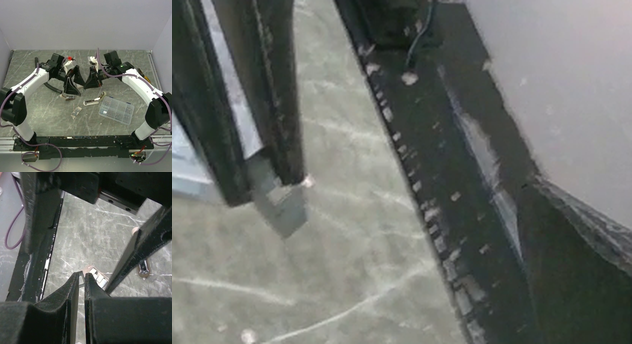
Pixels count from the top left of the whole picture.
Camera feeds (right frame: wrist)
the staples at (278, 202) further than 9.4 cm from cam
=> Yes
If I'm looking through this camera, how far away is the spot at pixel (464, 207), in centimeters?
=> About 46.9 cm
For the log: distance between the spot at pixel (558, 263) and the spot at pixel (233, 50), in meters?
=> About 0.073 m
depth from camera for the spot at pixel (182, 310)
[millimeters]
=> About 352 mm
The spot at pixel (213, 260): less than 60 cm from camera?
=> Yes
